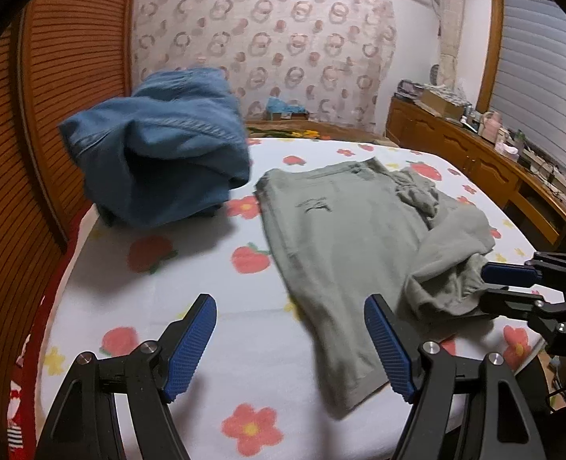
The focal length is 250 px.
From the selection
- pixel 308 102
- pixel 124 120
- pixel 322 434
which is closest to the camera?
pixel 322 434

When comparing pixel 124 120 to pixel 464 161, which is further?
pixel 464 161

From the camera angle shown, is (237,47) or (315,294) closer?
(315,294)

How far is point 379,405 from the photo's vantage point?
4.66 inches

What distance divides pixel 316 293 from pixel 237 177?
117 millimetres

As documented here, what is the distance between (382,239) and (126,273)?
0.794ft

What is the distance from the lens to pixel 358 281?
0.192 metres

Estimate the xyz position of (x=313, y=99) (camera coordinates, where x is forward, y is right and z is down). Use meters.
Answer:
(1.887, 0.254, -1.118)

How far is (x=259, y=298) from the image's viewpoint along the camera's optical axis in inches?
7.05

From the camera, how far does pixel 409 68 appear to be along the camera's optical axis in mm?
1709

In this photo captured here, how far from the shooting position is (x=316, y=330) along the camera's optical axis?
0.162 m

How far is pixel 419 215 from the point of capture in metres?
0.271

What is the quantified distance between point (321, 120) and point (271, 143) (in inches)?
71.42

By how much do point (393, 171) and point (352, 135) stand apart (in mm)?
1193

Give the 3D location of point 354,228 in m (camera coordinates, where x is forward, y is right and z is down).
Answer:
(0.243, 0.073, -0.002)

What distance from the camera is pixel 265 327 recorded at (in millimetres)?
161

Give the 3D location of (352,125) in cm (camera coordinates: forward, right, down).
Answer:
(204.0, 62.9, -95.5)

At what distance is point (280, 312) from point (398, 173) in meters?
0.298

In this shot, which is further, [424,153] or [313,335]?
[424,153]

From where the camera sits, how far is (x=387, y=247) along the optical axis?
0.223 m

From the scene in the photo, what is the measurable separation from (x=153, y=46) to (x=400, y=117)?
2.190 m

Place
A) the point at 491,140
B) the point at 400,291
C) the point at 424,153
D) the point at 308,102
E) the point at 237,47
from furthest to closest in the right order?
the point at 308,102 > the point at 237,47 > the point at 491,140 > the point at 424,153 > the point at 400,291

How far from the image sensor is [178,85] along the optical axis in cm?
26.5
